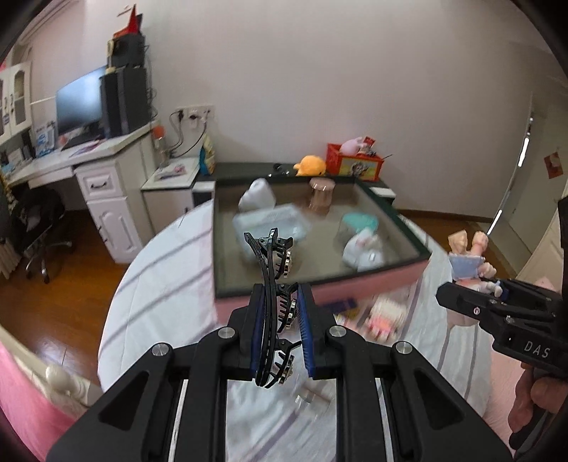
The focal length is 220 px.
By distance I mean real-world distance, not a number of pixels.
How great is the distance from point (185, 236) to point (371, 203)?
32.8 centimetres

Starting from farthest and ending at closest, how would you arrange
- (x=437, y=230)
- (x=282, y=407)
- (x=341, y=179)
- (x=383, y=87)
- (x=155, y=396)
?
(x=437, y=230) → (x=383, y=87) → (x=341, y=179) → (x=282, y=407) → (x=155, y=396)

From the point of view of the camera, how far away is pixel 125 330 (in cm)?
18.7

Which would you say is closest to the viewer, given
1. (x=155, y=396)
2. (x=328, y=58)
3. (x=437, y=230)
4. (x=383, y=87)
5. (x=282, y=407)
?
(x=155, y=396)

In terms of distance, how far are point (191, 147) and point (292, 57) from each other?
33.18 inches

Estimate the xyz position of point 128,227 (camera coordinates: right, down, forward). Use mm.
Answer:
(-795, -34, 962)

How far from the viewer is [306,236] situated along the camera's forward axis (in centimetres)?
34.0

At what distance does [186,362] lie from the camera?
61 millimetres

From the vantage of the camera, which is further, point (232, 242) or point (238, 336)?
point (232, 242)

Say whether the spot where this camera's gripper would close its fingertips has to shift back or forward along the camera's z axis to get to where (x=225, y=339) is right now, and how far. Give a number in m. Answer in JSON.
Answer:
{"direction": "back", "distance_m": 0.061}

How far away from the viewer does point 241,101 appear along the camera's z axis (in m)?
1.12

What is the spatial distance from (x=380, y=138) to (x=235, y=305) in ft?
5.08

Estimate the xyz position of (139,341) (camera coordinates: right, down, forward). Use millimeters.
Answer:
(-152, 117, 181)

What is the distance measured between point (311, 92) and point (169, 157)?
993 mm

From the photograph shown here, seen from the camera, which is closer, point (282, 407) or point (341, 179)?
point (282, 407)

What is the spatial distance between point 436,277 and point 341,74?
1301 mm

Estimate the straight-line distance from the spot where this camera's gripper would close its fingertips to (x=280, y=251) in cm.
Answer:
2.6

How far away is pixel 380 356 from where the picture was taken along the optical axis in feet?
0.20

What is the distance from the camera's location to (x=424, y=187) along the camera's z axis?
1.61m

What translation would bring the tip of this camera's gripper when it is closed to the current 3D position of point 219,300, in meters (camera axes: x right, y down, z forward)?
(-0.055, 0.027, 0.061)

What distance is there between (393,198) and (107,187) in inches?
62.08

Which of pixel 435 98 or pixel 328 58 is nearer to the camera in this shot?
pixel 328 58

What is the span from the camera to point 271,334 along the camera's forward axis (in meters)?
0.10

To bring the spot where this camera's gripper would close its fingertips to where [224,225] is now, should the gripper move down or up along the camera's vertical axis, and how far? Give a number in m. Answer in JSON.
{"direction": "up", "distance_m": 0.048}

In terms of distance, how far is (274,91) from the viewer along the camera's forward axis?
1.10 meters

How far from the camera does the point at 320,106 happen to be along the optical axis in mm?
1178

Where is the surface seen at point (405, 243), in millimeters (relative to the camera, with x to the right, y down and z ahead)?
(195, 15, 297)
